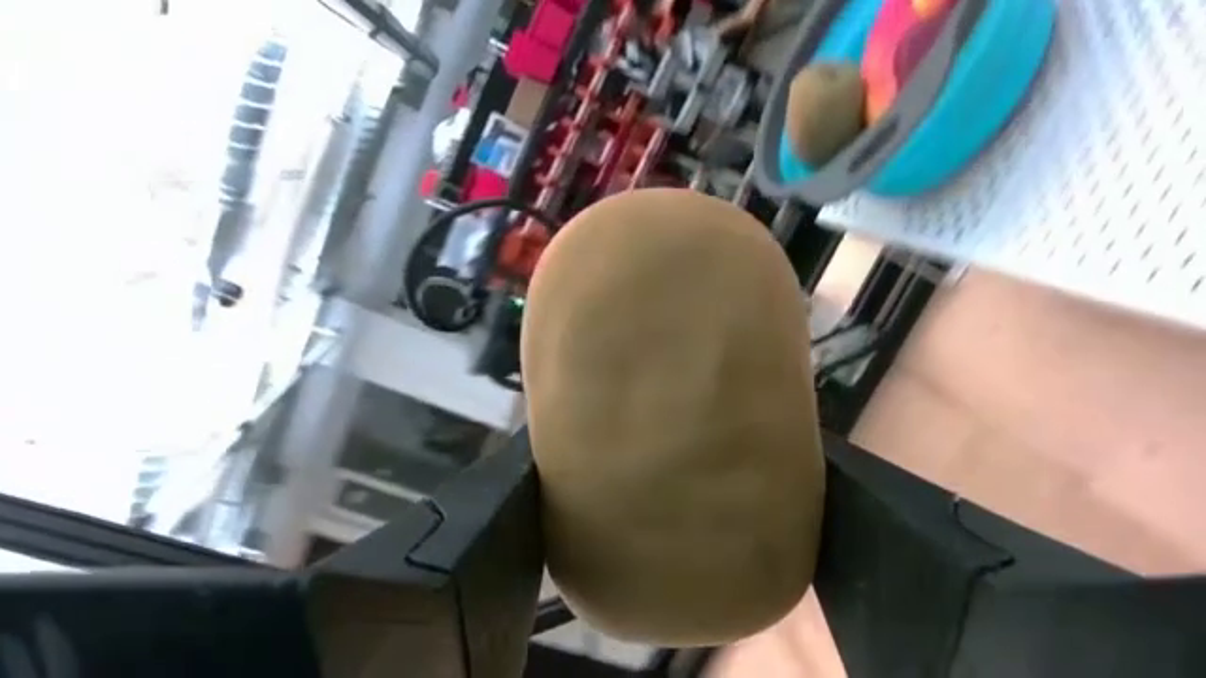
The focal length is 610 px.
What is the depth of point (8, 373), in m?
3.13
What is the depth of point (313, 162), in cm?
388.8
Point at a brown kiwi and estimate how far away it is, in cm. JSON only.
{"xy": [671, 407], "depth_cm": 8.5}
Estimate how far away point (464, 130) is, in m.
2.21
